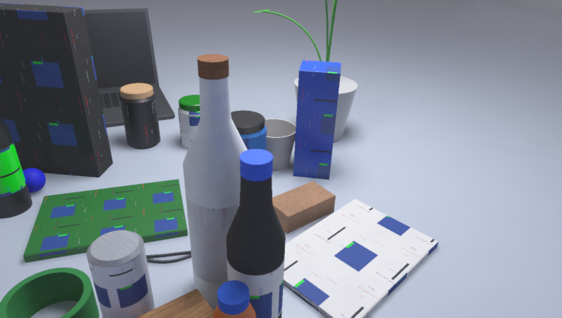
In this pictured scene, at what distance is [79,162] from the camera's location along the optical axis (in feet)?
2.423

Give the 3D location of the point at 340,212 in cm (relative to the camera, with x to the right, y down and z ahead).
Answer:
(10.0, 8.9, 66.4)

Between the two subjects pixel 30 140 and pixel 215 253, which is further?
pixel 30 140

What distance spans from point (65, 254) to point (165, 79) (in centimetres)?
81.6

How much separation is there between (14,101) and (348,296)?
637mm

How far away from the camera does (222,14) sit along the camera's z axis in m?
2.376

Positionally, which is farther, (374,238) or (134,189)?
(134,189)

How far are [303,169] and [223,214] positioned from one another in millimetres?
356

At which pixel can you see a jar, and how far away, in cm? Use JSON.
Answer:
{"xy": [140, 115], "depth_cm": 81.4}

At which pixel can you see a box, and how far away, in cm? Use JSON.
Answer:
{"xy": [315, 118], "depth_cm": 71.5}

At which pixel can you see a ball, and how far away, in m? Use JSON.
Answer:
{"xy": [34, 179], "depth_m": 0.681}

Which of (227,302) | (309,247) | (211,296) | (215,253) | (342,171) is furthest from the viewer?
(342,171)

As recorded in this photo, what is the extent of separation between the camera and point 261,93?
1189 mm

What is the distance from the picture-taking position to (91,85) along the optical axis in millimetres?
701

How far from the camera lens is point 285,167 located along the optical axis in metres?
0.802

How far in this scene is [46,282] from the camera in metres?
0.476

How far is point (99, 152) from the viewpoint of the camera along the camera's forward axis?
0.744 m

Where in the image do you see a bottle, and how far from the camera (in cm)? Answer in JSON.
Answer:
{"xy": [257, 237], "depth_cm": 37.6}

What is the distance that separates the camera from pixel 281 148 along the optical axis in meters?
0.762

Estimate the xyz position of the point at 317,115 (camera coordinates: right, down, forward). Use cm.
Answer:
(6.5, -7.7, 71.2)

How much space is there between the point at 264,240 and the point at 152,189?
1.267 feet
